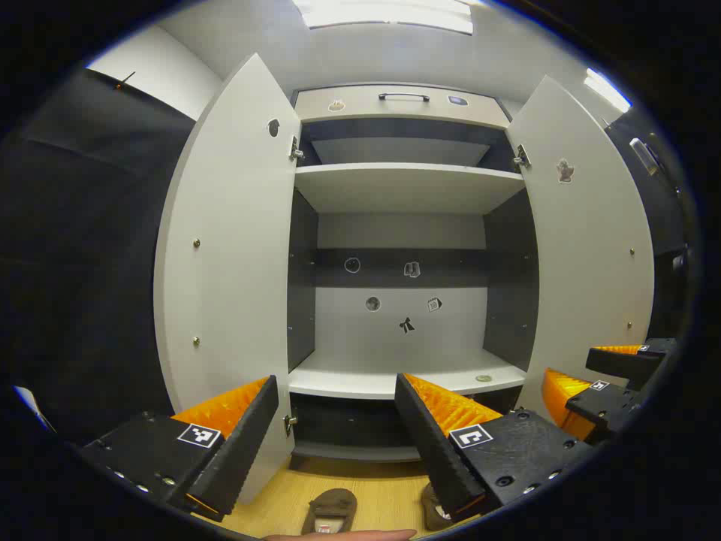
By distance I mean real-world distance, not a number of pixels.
(1) What's the spatial distance between point [254, 337] and point [413, 219]?
Solution: Just about 0.518m.
(2) please estimate depth for point [387, 127]
Solution: About 0.463m from the camera.
(3) Is the gap between the camera and point [223, 227] smaller than 0.1m? Yes or no?
Solution: No.
